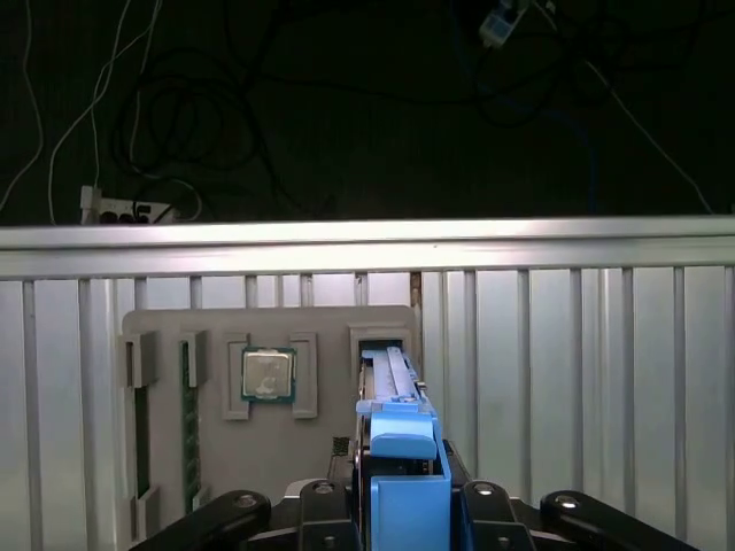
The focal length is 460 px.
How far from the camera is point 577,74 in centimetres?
118.0

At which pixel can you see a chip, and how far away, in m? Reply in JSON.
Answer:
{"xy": [268, 377], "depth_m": 0.309}

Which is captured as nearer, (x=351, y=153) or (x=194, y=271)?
(x=194, y=271)

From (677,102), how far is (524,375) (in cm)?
123.7

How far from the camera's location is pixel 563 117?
3.877 feet

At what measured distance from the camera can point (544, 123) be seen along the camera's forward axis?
118.0 centimetres

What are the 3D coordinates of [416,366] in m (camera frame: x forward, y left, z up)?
(0.325, -0.035, -0.061)

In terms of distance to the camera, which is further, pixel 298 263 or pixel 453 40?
pixel 453 40

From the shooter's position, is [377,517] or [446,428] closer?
[377,517]

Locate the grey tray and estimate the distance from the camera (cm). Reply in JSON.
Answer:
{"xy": [320, 328], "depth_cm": 32.1}

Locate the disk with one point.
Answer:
(395, 397)

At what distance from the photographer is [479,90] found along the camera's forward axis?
1171 mm

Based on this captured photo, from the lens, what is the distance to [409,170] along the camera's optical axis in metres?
1.17

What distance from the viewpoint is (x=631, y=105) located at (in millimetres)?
1188

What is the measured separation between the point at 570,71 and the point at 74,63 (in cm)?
128.4

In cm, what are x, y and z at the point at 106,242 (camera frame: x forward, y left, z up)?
(32.4, 18.8, 2.8)

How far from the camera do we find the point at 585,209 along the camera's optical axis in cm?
119.2

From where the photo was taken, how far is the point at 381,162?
116.4 cm

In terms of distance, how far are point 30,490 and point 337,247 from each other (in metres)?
0.28
